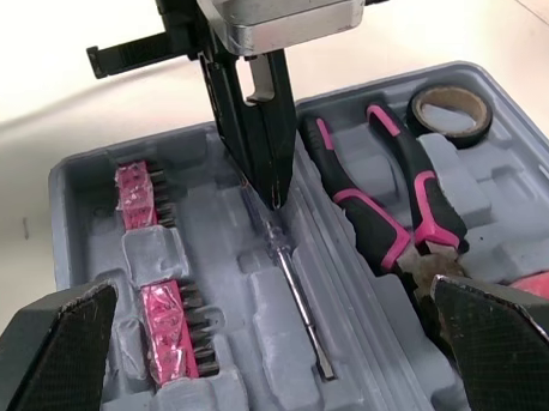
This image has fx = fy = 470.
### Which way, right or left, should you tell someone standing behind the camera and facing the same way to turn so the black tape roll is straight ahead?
Right

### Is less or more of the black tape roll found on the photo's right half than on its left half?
More

